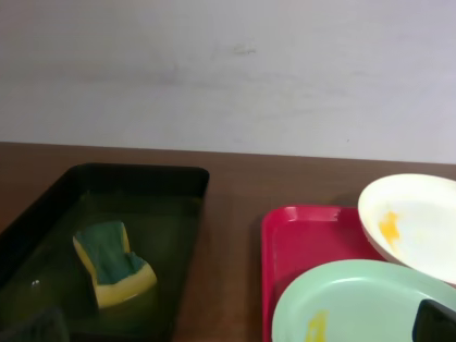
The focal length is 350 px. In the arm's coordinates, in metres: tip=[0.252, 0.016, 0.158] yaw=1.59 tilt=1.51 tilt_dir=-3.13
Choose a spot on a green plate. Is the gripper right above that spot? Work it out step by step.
Green plate: pixel (373, 327)
Going straight down, the gripper lands: below the image
Offset right in the image ≈ 0.119 m
Offset up in the image ≈ 0.141 m
Image right, in the arm's axes = (cos(yaw), sin(yaw)) = (cos(1.59), sin(1.59)) = (-0.019, 1.000)
Image up, in the arm's axes = (-sin(yaw), cos(yaw)) = (-1.000, -0.019)
Move = offset right · image right + offset up · image up = 0.119 · (-0.019, 1.000) + 0.141 · (-1.000, -0.019) = (-0.143, 0.116) m
New position = tip + move = (0.252, 0.016) + (-0.143, 0.116) = (0.109, 0.132) m
Distance to move = √((-0.143)² + 0.116²) = 0.184 m
Lined up (within 0.02 m)? 0.184 ≥ 0.02, so no
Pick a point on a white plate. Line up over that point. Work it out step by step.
White plate: pixel (444, 230)
Going straight down, the gripper lands: below the image
Offset right in the image ≈ 0.244 m
Offset up in the image ≈ 0.274 m
Image right, in the arm's axes = (cos(yaw), sin(yaw)) = (cos(1.59), sin(1.59)) = (-0.019, 1.000)
Image up, in the arm's axes = (-sin(yaw), cos(yaw)) = (-1.000, -0.019)
Move = offset right · image right + offset up · image up = 0.244 · (-0.019, 1.000) + 0.274 · (-1.000, -0.019) = (-0.279, 0.239) m
New position = tip + move = (0.252, 0.016) + (-0.279, 0.239) = (-0.027, 0.255) m
Distance to move = √((-0.279)² + 0.239²) = 0.367 m
Already lined up (within 0.02 m)? 0.367 ≥ 0.02, so no
